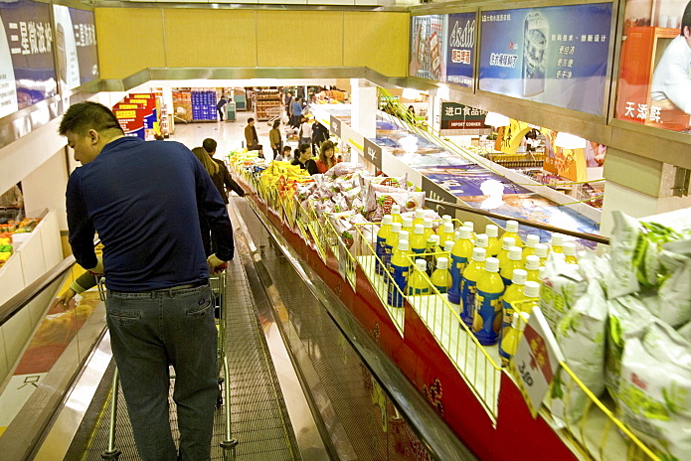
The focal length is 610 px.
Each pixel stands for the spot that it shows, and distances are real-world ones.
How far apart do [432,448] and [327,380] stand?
1835 millimetres

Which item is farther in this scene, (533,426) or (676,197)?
(676,197)

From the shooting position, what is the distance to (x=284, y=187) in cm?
654

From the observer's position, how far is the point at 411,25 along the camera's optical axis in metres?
9.31

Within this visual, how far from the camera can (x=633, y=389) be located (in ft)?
4.88

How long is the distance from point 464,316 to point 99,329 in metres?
3.26

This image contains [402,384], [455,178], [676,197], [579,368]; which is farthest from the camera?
[455,178]

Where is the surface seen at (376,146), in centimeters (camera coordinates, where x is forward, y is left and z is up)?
(1029, -53, 142)

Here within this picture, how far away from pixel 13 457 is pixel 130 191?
1.59 m

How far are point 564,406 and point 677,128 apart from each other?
3.03 meters

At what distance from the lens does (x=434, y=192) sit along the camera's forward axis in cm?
786

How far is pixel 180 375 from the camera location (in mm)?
2865

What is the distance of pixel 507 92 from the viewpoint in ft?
20.9

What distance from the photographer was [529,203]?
7.25 m

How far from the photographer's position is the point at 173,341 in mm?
2777

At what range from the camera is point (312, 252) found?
5.49 m

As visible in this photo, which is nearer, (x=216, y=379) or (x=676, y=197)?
(x=216, y=379)

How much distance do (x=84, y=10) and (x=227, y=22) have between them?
191cm

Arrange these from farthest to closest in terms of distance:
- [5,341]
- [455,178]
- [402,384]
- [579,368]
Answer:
[455,178]
[5,341]
[402,384]
[579,368]

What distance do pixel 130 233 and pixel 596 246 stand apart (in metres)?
4.00

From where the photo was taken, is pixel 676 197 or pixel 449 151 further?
pixel 449 151

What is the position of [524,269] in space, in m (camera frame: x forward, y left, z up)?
(2.55, -0.75, -0.16)

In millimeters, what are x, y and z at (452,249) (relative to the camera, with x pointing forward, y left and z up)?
(3135, -553, -98)
